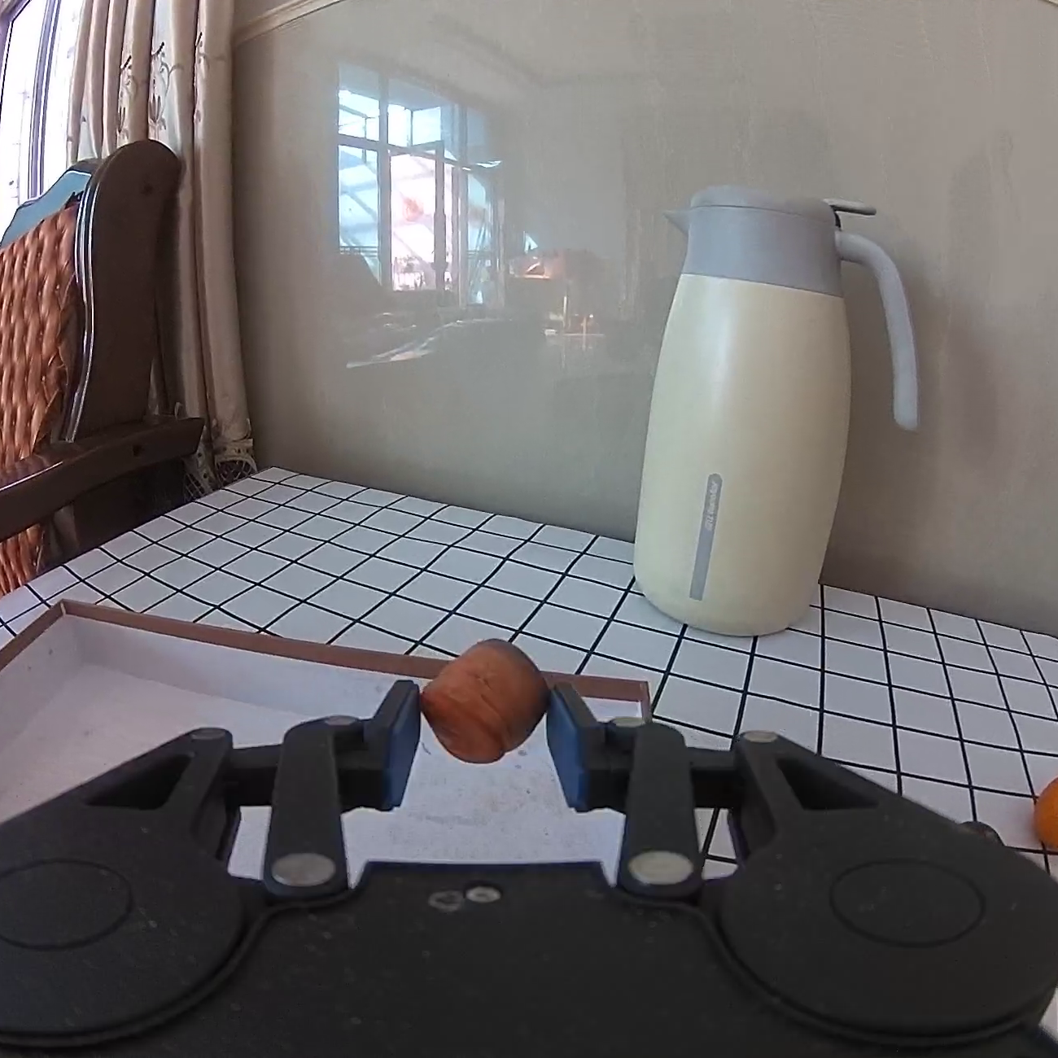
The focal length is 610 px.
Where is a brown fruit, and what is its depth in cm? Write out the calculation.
Position in the image: (485, 710)
Opposite edges: (438, 742), (533, 663)
Size in the image = √((533 - 438)² + (742 - 663)²) = 124 px
Actual size ≈ 2.9 cm
Distance = focal length × actual size / size in the image = 610 × 2.9 / 124 = 14.3 cm
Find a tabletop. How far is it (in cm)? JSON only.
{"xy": [866, 692], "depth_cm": 30.7}
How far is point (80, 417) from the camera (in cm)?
52.8
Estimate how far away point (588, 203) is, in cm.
43.3
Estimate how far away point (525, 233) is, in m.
0.467
